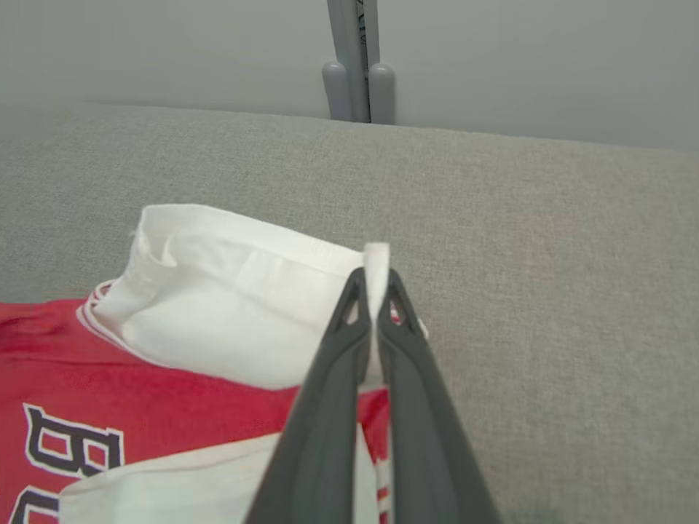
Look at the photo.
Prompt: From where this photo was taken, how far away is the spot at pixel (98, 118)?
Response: 33.7 centimeters

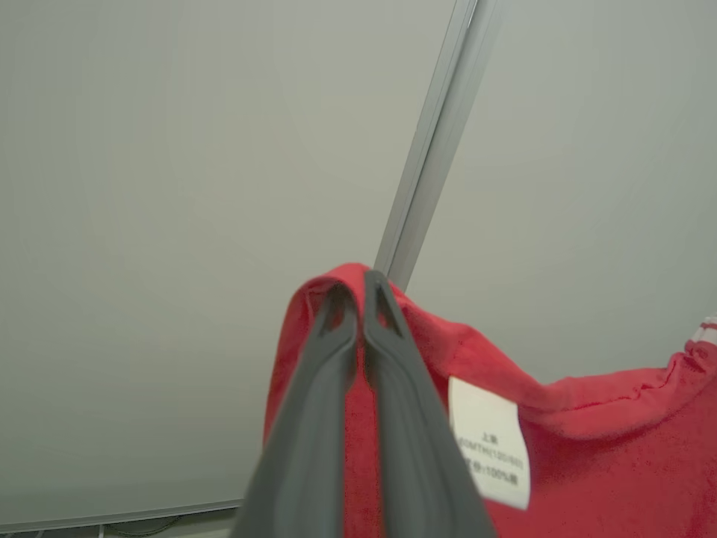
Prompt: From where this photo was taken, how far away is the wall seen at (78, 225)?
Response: 40.9 centimeters

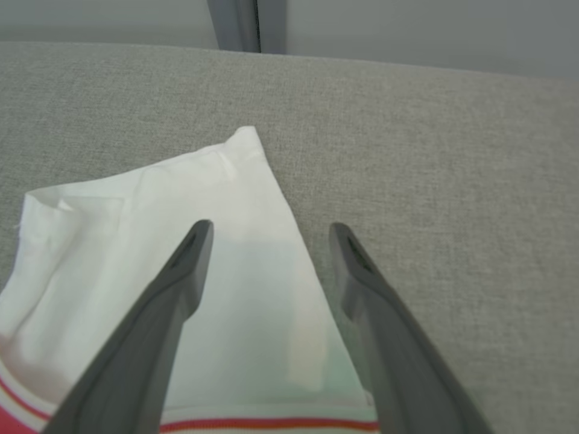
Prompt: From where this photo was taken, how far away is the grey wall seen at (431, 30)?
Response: 39.9 centimeters

